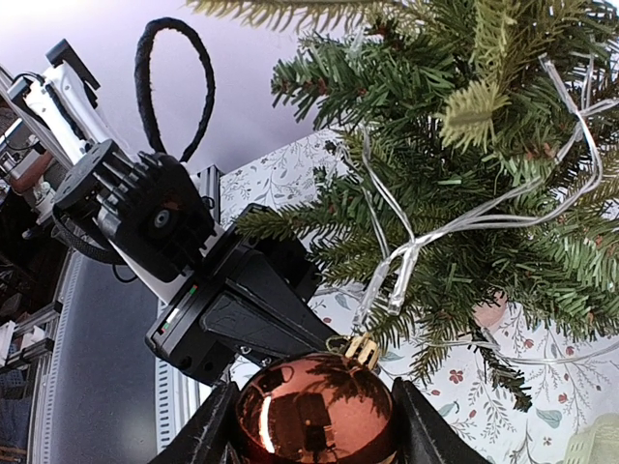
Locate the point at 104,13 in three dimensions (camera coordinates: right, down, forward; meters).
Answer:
(-0.405, -0.427, 0.461)

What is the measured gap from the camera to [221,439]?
7.4 cm

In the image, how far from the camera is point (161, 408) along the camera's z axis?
1.363 ft

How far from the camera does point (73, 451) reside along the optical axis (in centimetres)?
40.4

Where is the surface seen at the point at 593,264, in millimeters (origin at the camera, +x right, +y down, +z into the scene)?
(124, 15, 107)

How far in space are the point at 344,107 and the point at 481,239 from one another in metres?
0.103

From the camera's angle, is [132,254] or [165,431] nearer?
[132,254]

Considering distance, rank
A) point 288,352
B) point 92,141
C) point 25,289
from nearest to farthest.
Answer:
point 288,352 < point 92,141 < point 25,289

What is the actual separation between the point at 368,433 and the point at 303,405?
1.6cm

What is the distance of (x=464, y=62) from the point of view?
120 mm

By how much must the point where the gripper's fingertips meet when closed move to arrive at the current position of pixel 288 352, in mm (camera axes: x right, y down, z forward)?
(-11, 0, 41)

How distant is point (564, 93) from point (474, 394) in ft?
1.042

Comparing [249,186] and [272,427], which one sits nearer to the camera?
[272,427]

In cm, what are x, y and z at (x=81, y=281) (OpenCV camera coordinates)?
(-59.6, 13.3, 70.9)

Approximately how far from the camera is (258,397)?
0.069 meters

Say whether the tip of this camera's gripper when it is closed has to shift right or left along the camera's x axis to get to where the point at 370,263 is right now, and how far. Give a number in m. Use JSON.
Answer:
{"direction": "right", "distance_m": 0.031}

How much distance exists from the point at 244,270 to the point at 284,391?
9.5 cm

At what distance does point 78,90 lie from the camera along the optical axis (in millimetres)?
268

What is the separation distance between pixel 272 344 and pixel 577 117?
0.164 m

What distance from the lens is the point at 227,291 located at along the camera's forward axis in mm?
154

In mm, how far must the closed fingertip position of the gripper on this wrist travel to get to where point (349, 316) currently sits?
331

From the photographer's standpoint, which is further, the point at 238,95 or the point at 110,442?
the point at 238,95

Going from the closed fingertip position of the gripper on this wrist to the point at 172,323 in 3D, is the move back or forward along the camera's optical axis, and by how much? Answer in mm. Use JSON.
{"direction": "forward", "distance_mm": 57}

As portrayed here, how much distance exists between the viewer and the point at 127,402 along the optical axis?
1.442 feet

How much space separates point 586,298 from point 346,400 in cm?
11.7

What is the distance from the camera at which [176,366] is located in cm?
14.9

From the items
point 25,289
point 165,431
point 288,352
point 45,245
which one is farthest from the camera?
point 45,245
